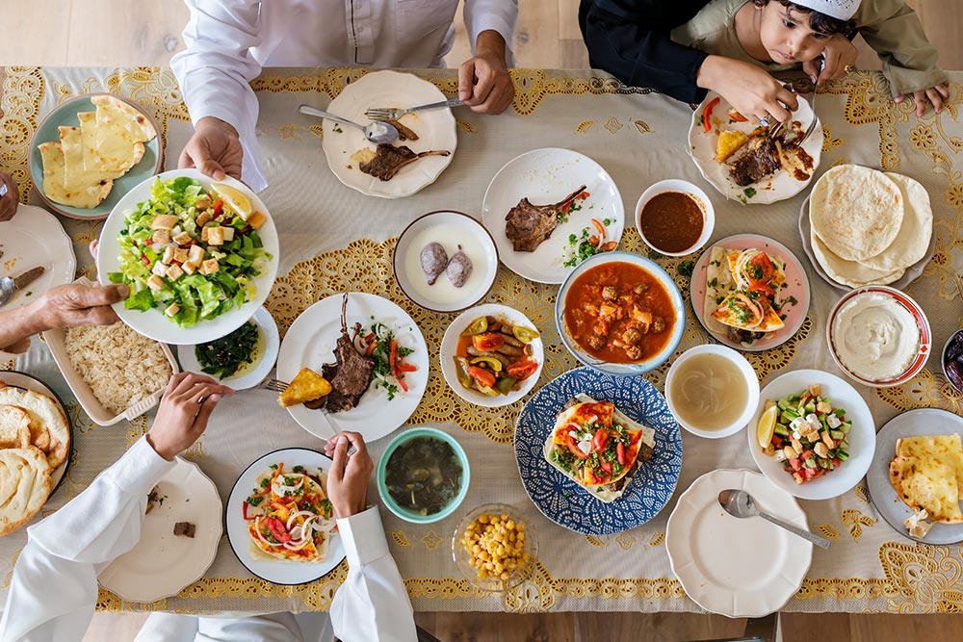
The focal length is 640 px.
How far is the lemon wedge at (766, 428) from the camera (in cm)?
227.5
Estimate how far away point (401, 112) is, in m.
2.473
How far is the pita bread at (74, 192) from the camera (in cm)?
234.6
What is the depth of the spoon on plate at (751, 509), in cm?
226.6
